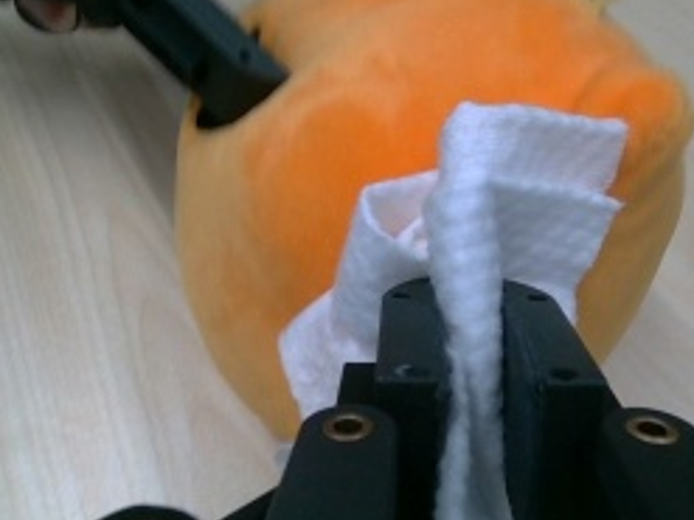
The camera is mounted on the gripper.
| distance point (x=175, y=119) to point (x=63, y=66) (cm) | 6 |
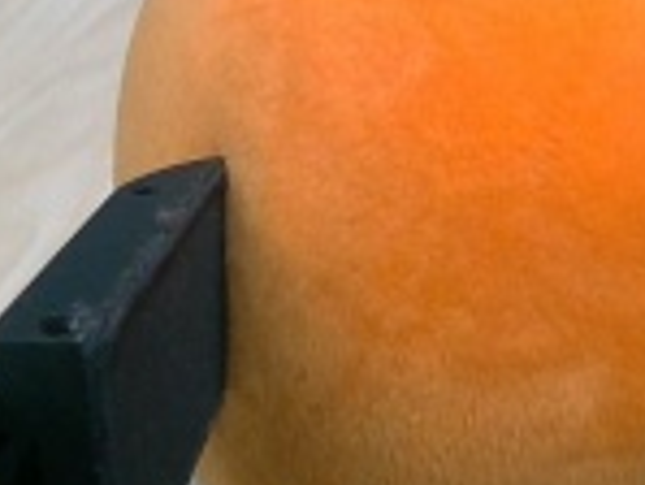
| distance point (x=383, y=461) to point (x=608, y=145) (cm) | 3 |
